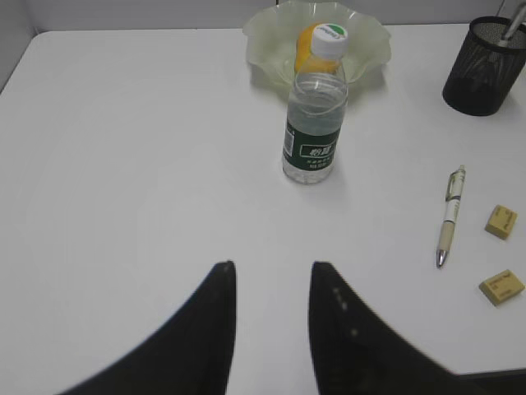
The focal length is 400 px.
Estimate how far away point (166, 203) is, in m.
0.431
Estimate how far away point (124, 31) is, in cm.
66.7
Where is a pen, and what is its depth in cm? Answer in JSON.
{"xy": [455, 184], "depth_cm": 44.5}
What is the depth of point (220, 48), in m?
0.643
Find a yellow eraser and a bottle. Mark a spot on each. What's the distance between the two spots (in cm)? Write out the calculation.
Yellow eraser: at (503, 285), depth ≈ 36.4 cm
Bottle: at (318, 94), depth ≈ 36.7 cm
Gap across the image ≈ 23.8 cm
Depth gap = 36.7 - 36.4 = 0.3 cm
Straight-line distance = sqrt(gap across the image^2 + depth gap^2) = sqrt(23.8^2 + 0.3^2) = 23.8 cm
